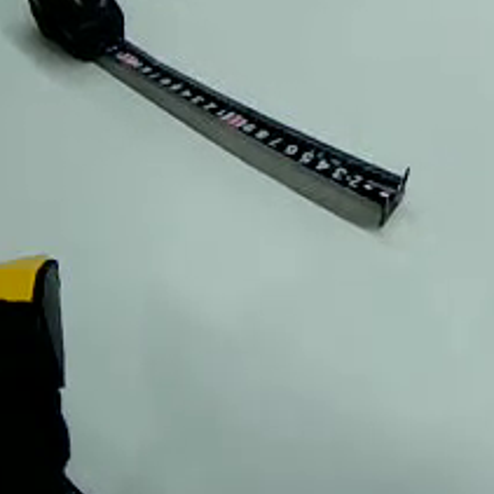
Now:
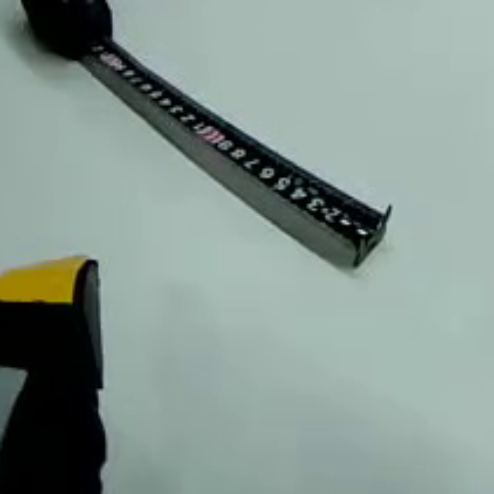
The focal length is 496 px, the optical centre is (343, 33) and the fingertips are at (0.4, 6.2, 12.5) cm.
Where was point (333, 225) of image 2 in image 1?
[357, 190]
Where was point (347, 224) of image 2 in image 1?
[370, 188]
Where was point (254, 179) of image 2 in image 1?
[279, 156]
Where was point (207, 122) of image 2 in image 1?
[228, 109]
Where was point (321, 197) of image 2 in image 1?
[344, 167]
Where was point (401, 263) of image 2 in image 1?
[421, 222]
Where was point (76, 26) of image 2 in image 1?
[90, 28]
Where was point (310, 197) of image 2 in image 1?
[333, 168]
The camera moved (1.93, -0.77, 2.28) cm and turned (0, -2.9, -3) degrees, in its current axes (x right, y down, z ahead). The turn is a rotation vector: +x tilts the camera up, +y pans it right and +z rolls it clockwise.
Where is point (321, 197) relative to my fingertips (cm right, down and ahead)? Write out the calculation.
Same point in image 1: (344, 167)
Lens distortion: small
Without the rotation = (344, 167) rotated by (0, 2.9, 3) degrees = (362, 168)
Parallax in x = 362 - 321 = 41 px
Pixels from centre = 362 - 343 = 19 px
Depth = (focal length * move right - pixels from centre * move ahead) / parallax = (496 * 1.93 - 19 * 2.28) / 41 = (957.28 - 43.32) / 41 = 913.96 / 41 = 22.3 cm
Right of the camera ≈ -1.0 cm
Down from the camera ≈ 7.7 cm
Offset = (right, down, depth) - fingertips = (-1.0, 7.7, 22.3) - (0.4, 6.2, 12.5) = (-1.4, 1.5, 9.8) cm
If I closed now, would that point be between the fingertips? no
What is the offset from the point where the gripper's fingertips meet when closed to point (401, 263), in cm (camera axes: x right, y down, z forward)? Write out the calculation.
Same point in image 1: (421, 222)
Lens distortion: significant, but it mostly cancels in the depth
Without the rotation = (421, 222) rotated by (0, 2.9, 3) degrees = (437, 228)
Parallax in x = 437 - 401 = 36 px
Pixels from centre = 437 - 343 = 94 px
Depth = (focal length * move right - pixels from centre * move ahead) / parallax = (496 * 1.93 - 94 * 2.28) / 36 = (957.28 - 214.32) / 36 = 742.96 / 36 = 20.6 cm
Right of the camera ≈ 2.6 cm
Down from the camera ≈ 10.4 cm
Offset = (right, down, depth) - fingertips = (2.6, 10.4, 20.6) - (0.4, 6.2, 12.5) = (2.2, 4.2, 8.1) cm
If I closed now, would that point be between the fingertips? no
